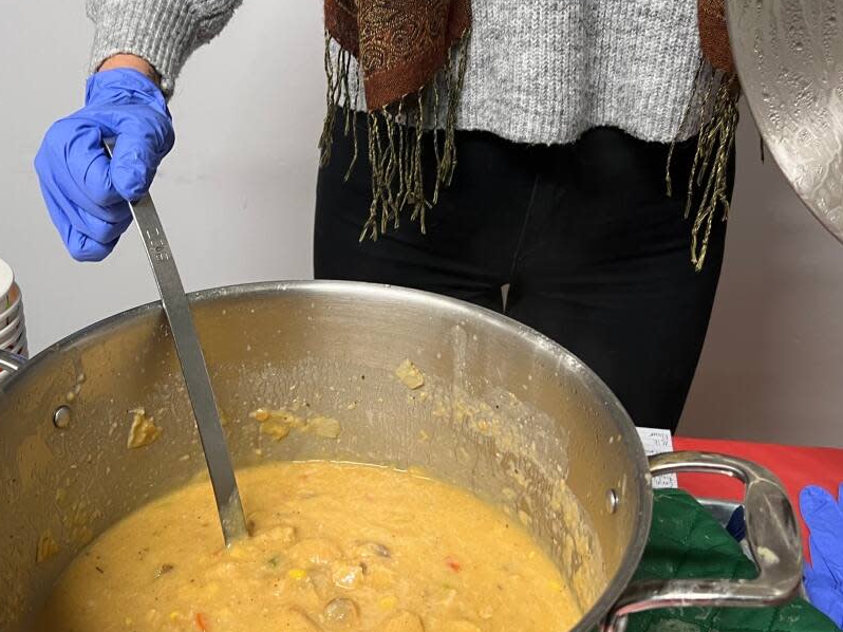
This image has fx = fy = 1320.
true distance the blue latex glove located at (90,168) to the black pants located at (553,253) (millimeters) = 384
